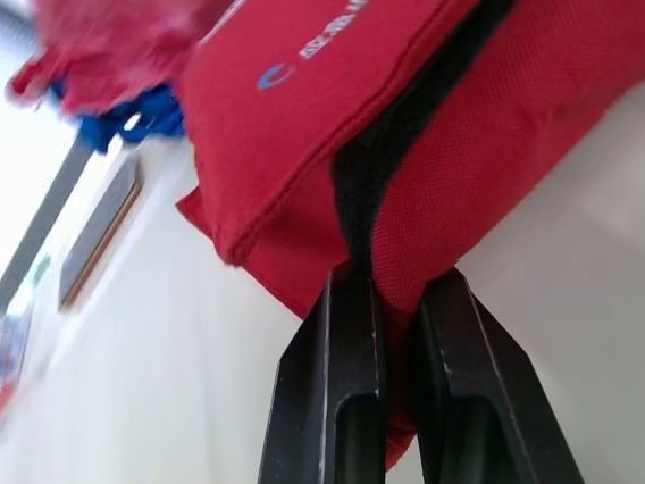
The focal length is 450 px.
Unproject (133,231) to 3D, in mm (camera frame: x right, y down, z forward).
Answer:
(-172, -10, 410)

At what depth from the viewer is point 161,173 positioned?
1.326 ft

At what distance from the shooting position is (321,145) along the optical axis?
6.6 centimetres

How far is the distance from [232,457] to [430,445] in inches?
5.61

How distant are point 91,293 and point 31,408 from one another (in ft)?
0.425

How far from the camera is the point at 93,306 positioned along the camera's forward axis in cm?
41.6

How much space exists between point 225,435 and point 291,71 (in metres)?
0.157

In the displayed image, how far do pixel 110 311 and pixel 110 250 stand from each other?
9.3cm

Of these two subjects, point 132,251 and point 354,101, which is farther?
point 132,251

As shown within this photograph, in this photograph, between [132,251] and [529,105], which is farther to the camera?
[132,251]

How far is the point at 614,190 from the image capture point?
0.336 ft

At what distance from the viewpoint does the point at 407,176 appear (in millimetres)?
69

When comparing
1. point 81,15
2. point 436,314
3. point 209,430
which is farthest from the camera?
point 81,15

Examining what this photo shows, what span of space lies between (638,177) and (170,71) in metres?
0.266

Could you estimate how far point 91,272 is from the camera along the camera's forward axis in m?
0.463

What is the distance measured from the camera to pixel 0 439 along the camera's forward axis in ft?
1.578

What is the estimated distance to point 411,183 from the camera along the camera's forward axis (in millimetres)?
69

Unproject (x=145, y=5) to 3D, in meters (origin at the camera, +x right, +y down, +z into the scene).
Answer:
(-0.107, -0.144, 0.270)

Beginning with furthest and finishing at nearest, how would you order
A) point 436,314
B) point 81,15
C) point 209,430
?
point 81,15, point 209,430, point 436,314

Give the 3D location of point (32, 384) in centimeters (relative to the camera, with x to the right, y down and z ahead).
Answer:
(-30.3, 14.9, 46.8)

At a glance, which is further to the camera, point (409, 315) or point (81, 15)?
point (81, 15)

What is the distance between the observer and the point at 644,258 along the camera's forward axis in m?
0.095
